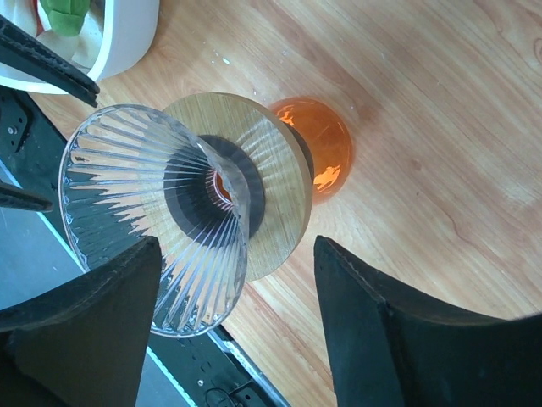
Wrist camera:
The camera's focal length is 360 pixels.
How far away from the viewer does the spot at pixel column 539, row 207 sit? Reply in plain English.
=> Estimated at 25.7 cm.
Which is the more faraway one, the spot at pixel column 262, row 340 or the spot at pixel column 356, row 289? Reply in plain English.
=> The spot at pixel column 262, row 340 sits farther back.
Is the spot at pixel column 276, row 387 or the spot at pixel column 497, row 135 the nearer one? Reply in plain English.
=> The closer one is the spot at pixel column 497, row 135.
What is the distance between the camera and the spot at pixel column 486, row 103? Reply in plain English.
=> The spot at pixel column 486, row 103 sits about 25.1 cm away.
How far is the spot at pixel column 114, row 49 from where the picture was taken? Reply in plain English.
=> The depth is 26.8 cm.
Could you work out the distance between the spot at pixel column 114, row 49 and the spot at pixel column 539, row 207? Reply in plain English.
=> approx 32.2 cm
